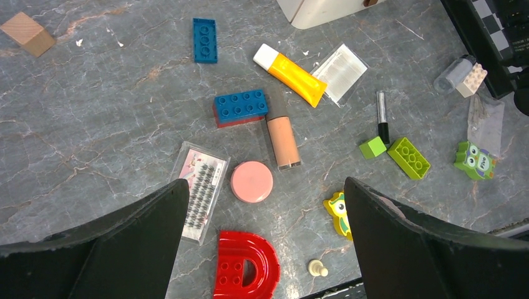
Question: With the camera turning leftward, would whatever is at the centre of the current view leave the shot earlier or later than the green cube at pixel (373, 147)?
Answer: later

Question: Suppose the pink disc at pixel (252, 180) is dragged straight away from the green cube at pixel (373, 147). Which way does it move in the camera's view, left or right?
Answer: left

